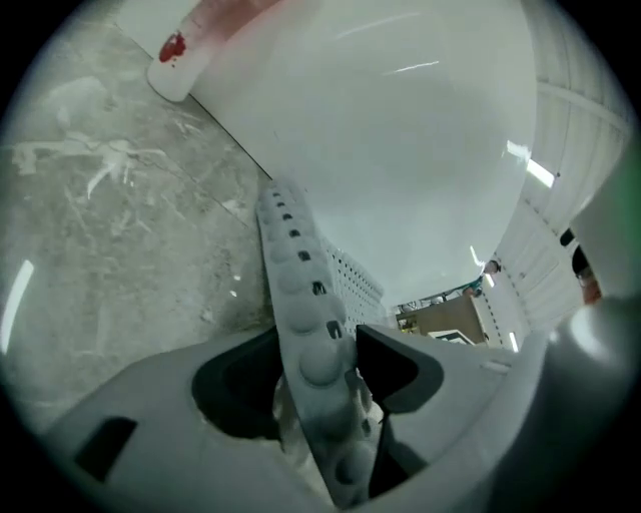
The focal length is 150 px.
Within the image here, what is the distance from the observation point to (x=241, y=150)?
19.0 centimetres

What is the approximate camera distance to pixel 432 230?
33.4 cm

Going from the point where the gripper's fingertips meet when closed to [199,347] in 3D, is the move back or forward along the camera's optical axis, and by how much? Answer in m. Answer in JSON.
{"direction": "back", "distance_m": 0.048}

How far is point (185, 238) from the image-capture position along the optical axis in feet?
0.33

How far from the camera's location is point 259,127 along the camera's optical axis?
6.70 inches

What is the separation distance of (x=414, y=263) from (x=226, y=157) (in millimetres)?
546

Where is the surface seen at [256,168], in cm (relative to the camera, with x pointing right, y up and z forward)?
(-10.0, 13.4, 21.1)

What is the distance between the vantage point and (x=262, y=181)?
215 millimetres

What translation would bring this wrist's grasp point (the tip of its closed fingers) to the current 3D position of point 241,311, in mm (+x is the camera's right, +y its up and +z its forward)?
(-80, 0, 15)

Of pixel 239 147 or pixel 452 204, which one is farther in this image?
pixel 452 204

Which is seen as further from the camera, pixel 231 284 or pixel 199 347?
pixel 231 284

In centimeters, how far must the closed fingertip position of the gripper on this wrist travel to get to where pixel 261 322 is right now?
7.4

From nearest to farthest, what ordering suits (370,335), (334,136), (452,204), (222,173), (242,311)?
(370,335) → (242,311) → (222,173) → (334,136) → (452,204)

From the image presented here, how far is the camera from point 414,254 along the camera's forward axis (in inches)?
16.39

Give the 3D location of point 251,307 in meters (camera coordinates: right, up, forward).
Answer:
(-0.066, -0.052, 0.135)

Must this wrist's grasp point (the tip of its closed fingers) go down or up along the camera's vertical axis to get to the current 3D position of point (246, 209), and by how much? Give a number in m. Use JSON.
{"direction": "up", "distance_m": 0.107}

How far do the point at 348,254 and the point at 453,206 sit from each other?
28.8 centimetres

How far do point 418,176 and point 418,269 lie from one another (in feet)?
1.21

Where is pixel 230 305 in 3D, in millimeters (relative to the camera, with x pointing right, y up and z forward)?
(-78, -45, 117)

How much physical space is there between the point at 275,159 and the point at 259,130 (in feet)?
0.17

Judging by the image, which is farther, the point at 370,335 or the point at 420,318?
the point at 420,318

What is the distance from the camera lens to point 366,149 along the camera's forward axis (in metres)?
0.20

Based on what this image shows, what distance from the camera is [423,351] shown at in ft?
0.20

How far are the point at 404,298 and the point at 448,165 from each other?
69.9 cm

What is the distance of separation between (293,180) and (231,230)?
150 mm

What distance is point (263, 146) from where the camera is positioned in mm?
194

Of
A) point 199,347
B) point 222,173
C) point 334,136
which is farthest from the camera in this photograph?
point 334,136
